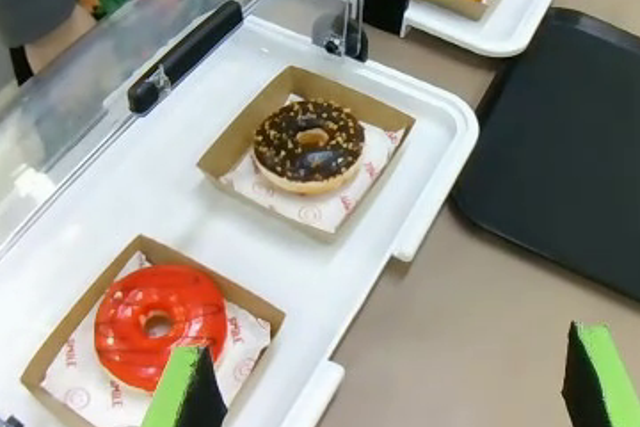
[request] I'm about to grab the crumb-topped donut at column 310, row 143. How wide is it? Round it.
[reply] 9 centimeters
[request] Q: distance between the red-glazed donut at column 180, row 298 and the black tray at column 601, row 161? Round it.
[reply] 40 centimeters
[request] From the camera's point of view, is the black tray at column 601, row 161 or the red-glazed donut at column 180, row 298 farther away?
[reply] The black tray
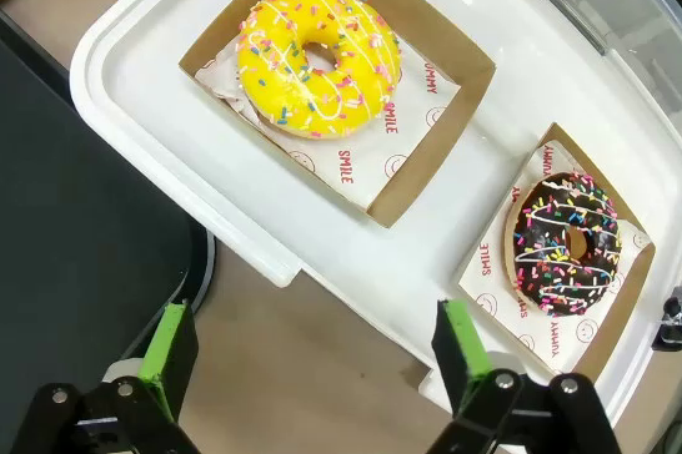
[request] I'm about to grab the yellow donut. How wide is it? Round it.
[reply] 9 centimeters
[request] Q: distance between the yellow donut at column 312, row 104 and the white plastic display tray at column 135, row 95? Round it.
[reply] 10 centimeters
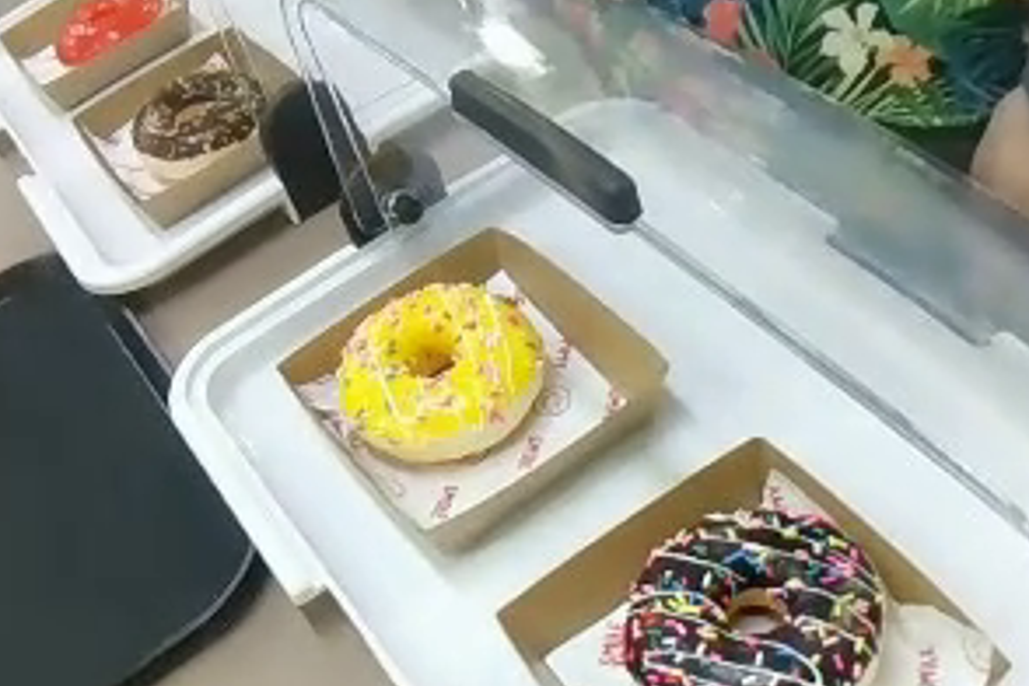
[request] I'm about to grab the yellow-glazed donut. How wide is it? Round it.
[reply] 9 centimeters
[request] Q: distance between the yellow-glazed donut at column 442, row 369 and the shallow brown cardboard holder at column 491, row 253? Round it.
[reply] 7 centimeters
